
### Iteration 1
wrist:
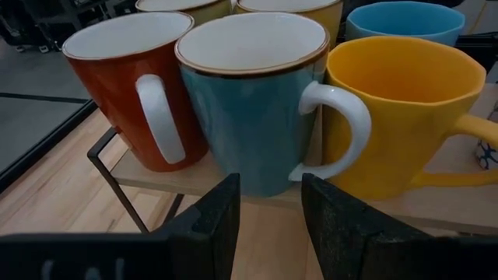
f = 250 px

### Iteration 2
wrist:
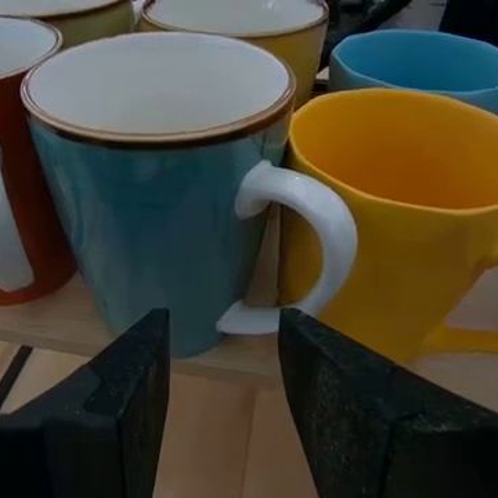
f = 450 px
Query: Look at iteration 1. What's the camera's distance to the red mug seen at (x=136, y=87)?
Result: Around 156 mm
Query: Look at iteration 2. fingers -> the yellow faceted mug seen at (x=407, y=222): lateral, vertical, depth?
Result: Right by 54 mm, up by 19 mm, forward by 30 mm
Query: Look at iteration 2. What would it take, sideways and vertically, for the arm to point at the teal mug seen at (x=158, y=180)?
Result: Left by 19 mm, up by 30 mm
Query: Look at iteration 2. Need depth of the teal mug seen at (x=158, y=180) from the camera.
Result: Around 132 mm
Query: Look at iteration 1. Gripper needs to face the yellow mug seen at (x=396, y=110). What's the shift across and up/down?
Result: Right by 64 mm, up by 27 mm
